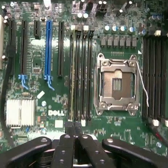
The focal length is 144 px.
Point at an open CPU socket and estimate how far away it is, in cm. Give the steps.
Position in the image: (116, 84)
Opposite edges: (116, 110), (117, 59)
Size in the image = √((117 − 116)² + (110 − 59)²) = 51 px
Actual size ≈ 8.4 cm
Distance from the camera = focal length × actual size ÷ size in the image = 144 × 8.4 ÷ 51 = 23.7 cm
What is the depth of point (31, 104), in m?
0.23
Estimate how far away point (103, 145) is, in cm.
9.9
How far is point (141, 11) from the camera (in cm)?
24.4
